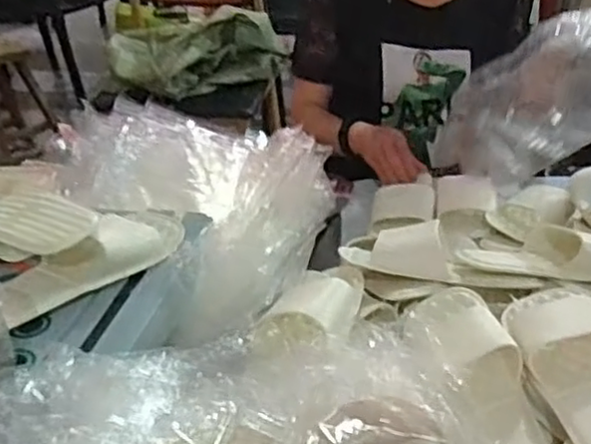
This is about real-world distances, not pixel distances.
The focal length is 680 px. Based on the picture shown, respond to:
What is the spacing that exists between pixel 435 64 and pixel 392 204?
1.006 ft

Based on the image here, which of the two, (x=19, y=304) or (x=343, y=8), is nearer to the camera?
(x=19, y=304)

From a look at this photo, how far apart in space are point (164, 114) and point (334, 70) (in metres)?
0.295

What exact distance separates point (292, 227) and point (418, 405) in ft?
1.210

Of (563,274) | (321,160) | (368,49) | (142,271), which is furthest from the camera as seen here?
(368,49)

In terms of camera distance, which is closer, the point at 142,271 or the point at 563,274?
the point at 563,274

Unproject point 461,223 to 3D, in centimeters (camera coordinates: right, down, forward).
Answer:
(23.7, 0.1, 95.2)

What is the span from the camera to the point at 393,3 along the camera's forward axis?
1148 millimetres

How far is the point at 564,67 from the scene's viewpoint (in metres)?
0.907

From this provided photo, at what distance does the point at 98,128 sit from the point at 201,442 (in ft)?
1.837

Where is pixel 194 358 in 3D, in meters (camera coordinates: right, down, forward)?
(-0.094, 0.134, 0.682)

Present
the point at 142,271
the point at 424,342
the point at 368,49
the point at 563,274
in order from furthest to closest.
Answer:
the point at 368,49 > the point at 142,271 > the point at 563,274 > the point at 424,342

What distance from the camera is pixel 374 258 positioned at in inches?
28.71

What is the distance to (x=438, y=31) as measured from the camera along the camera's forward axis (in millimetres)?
1163

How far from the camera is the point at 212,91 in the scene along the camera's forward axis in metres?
1.992

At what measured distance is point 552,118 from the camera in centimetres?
87.9

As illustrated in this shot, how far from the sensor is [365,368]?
1.865 feet

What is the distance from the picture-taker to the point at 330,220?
3.250 ft

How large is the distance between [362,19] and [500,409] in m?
0.771

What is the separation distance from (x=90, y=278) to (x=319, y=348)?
275 millimetres

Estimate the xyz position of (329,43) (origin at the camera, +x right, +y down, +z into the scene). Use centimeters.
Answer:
(6.5, -28.8, 119.3)

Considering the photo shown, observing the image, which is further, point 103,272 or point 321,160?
point 321,160

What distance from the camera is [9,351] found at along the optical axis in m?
0.665
